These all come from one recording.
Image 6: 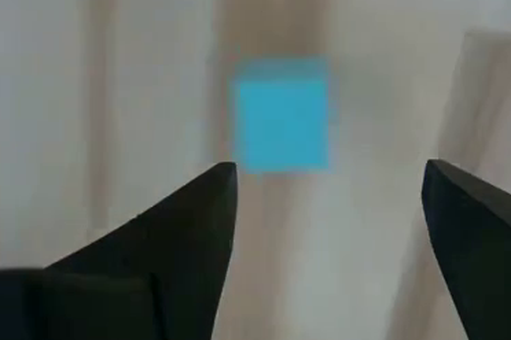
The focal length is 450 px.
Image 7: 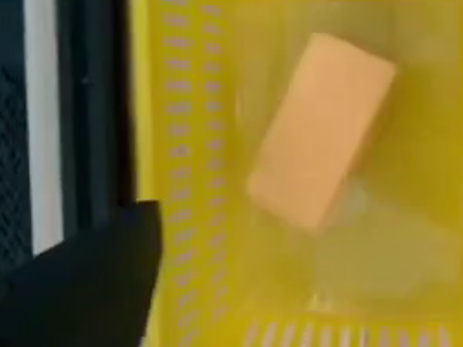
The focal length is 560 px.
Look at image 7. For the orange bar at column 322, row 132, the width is 3.0 cm.
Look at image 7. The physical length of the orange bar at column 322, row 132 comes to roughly 6.1 cm.
